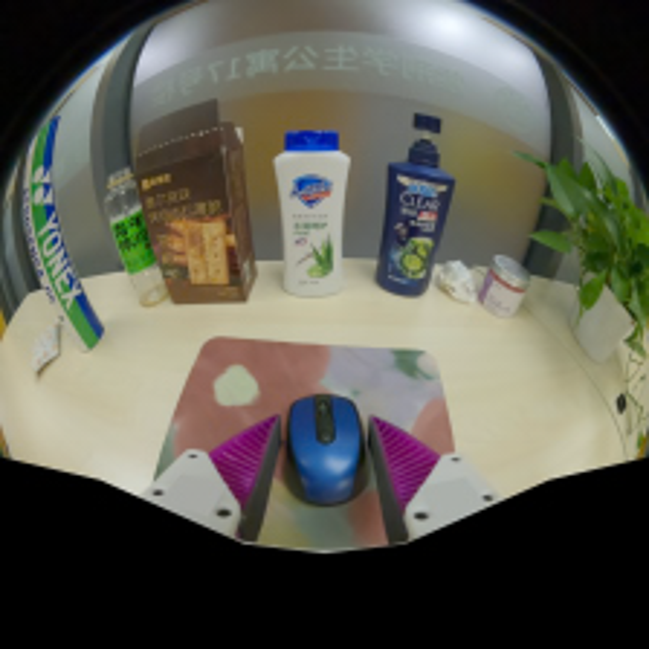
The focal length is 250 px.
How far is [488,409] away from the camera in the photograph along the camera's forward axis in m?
0.207

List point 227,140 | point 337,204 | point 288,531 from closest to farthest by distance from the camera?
point 288,531 → point 227,140 → point 337,204

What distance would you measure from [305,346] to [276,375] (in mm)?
46

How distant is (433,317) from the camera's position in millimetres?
305

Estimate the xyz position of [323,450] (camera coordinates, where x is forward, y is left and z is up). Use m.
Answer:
(0.146, 0.001, -0.080)

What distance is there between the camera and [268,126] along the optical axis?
326mm

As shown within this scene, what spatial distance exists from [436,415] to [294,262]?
0.751 feet

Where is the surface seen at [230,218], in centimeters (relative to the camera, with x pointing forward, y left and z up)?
(24.1, 10.1, 11.2)

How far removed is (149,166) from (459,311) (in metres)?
0.427

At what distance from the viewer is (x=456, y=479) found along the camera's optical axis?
7.8cm

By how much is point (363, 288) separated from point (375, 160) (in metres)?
0.242

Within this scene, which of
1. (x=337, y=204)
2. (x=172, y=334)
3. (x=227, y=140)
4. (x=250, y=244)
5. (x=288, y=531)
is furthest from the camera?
(x=250, y=244)

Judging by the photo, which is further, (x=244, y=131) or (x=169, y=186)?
(x=244, y=131)

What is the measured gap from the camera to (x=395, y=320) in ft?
0.984

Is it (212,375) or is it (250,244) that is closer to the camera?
(212,375)

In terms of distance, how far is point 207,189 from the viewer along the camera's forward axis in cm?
21.4

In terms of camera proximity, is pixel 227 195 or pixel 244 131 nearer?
pixel 227 195

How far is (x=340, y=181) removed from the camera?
0.235 m

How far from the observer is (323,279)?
31.1 centimetres

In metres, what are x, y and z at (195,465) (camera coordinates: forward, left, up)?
(0.087, 0.057, -0.062)

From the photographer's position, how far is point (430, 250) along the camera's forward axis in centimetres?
28.1

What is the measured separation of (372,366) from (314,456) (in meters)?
0.124

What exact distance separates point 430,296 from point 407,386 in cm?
16.0
